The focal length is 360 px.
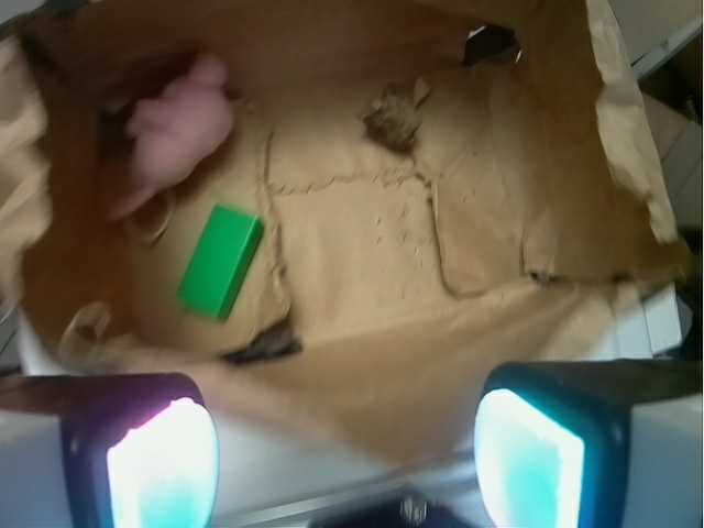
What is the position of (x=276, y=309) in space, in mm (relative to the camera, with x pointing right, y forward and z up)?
(-35, 218, -25)

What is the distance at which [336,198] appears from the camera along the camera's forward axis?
0.753 ft

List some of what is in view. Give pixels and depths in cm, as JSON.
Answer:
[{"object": "pink plush toy", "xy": [176, 121], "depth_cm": 20.4}, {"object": "green block", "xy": [220, 261], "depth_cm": 21.4}]

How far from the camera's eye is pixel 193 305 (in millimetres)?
212

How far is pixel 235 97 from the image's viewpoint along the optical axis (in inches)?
9.24

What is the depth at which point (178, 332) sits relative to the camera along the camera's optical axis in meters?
0.21

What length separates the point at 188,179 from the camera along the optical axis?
0.23m

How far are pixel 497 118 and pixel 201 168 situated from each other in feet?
0.64

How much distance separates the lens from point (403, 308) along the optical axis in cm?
22.3

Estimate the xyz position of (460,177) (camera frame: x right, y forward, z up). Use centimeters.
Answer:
(8.2, 23.3, 5.9)

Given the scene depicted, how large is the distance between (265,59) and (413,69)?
0.320ft

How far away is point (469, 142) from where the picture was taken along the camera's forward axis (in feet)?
0.78

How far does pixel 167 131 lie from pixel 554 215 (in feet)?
0.77

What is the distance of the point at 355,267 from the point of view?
225 mm
